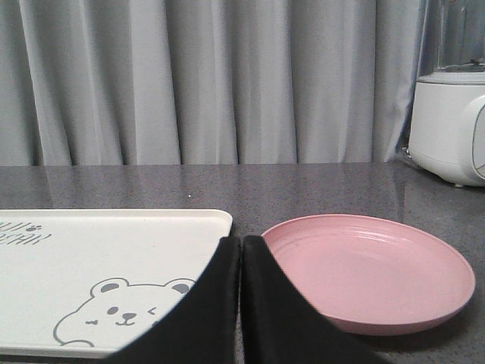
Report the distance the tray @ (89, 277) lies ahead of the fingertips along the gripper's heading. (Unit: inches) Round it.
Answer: 9 in
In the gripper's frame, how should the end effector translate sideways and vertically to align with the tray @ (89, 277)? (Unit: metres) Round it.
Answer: left by 0.15 m, down by 0.17 m
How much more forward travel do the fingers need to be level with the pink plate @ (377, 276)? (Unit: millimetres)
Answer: 200 mm
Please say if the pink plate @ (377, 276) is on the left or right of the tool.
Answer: right
